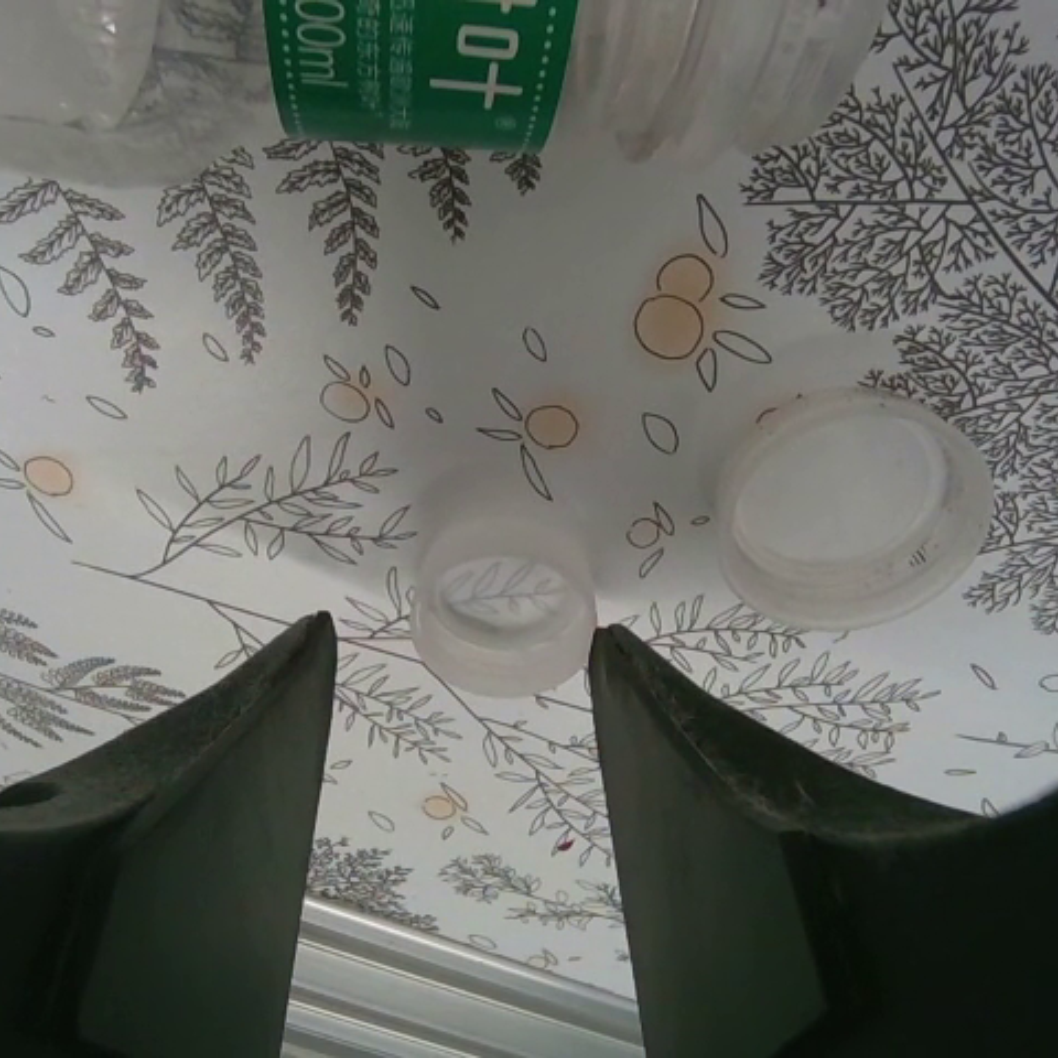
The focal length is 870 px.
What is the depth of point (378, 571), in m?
0.160
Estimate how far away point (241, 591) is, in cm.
16.5
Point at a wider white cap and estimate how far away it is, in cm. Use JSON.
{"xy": [856, 503], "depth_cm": 14.1}
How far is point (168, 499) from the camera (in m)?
0.154
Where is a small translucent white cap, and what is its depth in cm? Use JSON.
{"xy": [505, 598], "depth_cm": 16.0}
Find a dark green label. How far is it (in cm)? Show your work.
Pixel: (422, 62)
Endpoints: (272, 77), (563, 77)
Apparent size = 563 - 272 = 291 px
True size ≈ 2.7 cm
Depth = focal length × true size / apparent size = 870 × 2.7 / 291 = 8.1 cm
